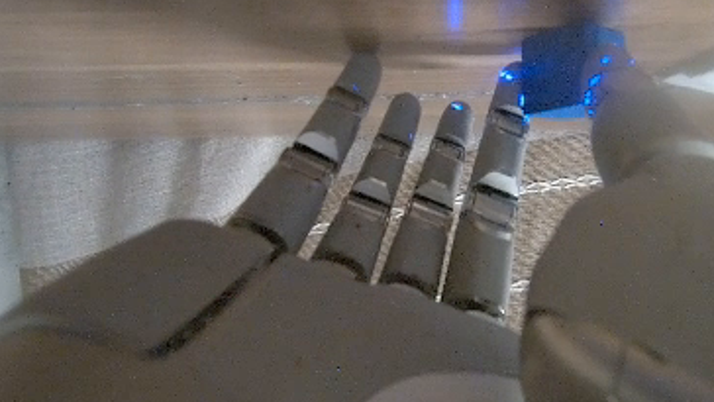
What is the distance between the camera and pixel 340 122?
0.126 metres

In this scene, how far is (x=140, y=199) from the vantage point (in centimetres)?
59.3

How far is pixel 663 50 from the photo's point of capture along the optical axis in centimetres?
15.0

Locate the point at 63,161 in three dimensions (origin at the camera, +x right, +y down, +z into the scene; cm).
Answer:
(-34.5, -4.6, 61.3)

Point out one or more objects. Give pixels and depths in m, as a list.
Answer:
- blue block (565, 61): 0.121 m

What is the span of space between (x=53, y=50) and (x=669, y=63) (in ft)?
0.804

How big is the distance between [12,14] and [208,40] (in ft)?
0.160

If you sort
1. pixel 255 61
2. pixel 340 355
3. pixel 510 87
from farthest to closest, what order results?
1. pixel 255 61
2. pixel 510 87
3. pixel 340 355

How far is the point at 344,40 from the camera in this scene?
15.3 cm

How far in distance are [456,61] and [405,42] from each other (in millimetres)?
35

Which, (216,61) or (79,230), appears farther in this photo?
(79,230)

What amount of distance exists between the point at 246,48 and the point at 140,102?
0.527 feet

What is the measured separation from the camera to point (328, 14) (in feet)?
0.425

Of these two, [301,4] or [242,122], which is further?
[242,122]

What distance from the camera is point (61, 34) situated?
160 millimetres

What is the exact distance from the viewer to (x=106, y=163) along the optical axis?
0.601 metres

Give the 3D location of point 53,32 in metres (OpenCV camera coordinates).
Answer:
(-0.093, -0.050, 0.159)

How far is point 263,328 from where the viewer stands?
0.220 feet
